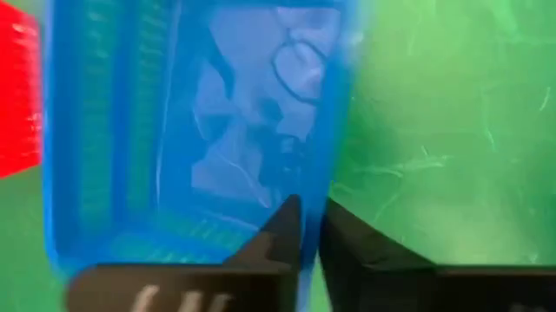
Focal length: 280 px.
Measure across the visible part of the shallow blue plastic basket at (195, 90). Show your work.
Real size ~ 12.8 cm
Edge pixels: (44, 136), (334, 136)
Size in the image = 334 - 44 = 290 px
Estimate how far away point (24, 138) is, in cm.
16.7
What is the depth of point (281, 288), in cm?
3.8
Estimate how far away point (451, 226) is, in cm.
13.3
